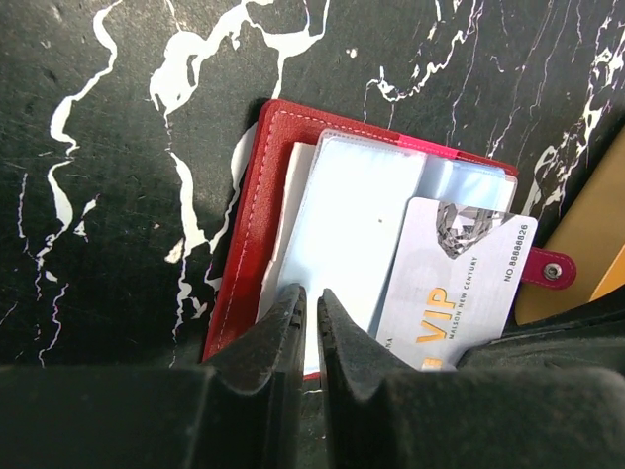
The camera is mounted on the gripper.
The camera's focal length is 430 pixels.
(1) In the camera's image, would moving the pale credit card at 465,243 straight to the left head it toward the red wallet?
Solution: yes
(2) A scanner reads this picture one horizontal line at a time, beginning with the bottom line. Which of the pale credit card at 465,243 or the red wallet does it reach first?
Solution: the pale credit card
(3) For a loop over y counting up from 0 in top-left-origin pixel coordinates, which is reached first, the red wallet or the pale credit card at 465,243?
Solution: the red wallet
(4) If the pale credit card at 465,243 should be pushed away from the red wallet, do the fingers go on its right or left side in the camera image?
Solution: left
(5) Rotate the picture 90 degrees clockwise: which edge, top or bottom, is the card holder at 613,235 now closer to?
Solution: bottom
